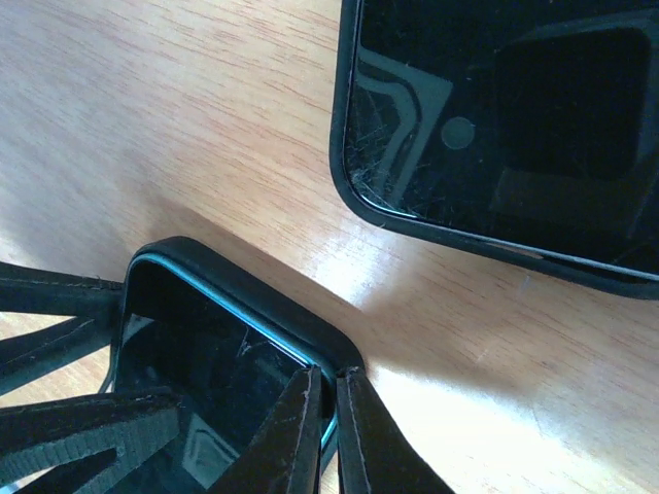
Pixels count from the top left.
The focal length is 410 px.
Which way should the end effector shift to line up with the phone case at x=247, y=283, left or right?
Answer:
Left
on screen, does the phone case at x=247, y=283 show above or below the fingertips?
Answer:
Above
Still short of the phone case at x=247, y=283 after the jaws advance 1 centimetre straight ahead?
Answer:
Yes
